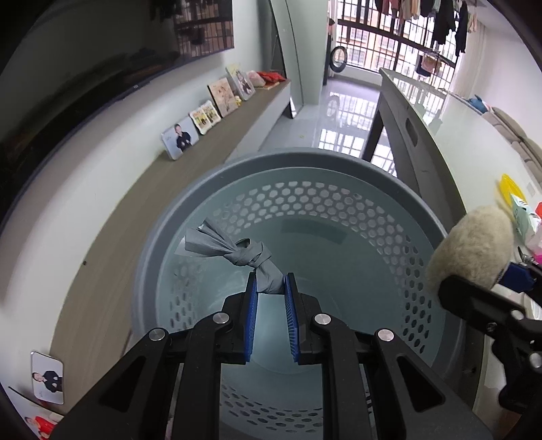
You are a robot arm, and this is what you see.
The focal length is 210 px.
The distance between the lens and the spot at x=367, y=307 is 0.242m.
In terms of distance to the camera, between the spot at x=363, y=352 and the spot at x=304, y=91 the larger belongs to the spot at x=304, y=91.
The range from the camera to the spot at x=331, y=162 is 0.191m.
Depth comparison of the spot at x=394, y=121 and the spot at x=319, y=347: the farther is the spot at x=394, y=121.
